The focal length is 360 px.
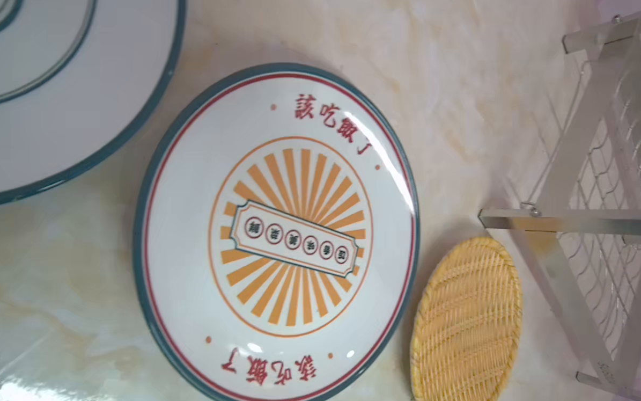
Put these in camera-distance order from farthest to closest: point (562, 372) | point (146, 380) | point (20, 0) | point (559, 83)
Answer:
point (562, 372) > point (559, 83) > point (146, 380) > point (20, 0)

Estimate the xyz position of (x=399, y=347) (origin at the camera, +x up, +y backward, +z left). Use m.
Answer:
(-0.122, -0.302, -0.070)

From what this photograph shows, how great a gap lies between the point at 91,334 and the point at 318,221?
0.142 meters

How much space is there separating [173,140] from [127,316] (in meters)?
0.089

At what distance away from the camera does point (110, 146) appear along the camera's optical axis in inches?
6.94

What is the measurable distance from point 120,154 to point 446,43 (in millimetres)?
277

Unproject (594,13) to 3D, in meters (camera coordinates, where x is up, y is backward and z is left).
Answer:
(0.244, -0.512, -0.388)

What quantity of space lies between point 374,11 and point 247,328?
235 millimetres

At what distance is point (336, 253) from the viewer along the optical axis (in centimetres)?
26.3

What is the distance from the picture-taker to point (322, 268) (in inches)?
10.07

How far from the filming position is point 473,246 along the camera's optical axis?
0.323m

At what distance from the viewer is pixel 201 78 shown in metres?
0.216

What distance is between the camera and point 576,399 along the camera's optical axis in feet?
1.714

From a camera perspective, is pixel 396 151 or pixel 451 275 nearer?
pixel 396 151

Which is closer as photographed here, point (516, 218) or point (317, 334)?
point (317, 334)

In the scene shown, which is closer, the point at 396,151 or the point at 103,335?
the point at 103,335

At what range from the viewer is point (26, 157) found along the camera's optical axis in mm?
164

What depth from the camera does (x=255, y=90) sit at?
216 millimetres

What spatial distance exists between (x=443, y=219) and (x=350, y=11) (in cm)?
18.2

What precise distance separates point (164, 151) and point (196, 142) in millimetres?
18

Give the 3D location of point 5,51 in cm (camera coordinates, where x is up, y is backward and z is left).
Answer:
(5.7, -16.7, 13.0)

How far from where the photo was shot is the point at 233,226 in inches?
8.69

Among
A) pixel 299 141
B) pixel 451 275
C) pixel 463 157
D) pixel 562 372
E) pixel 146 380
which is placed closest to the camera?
pixel 146 380
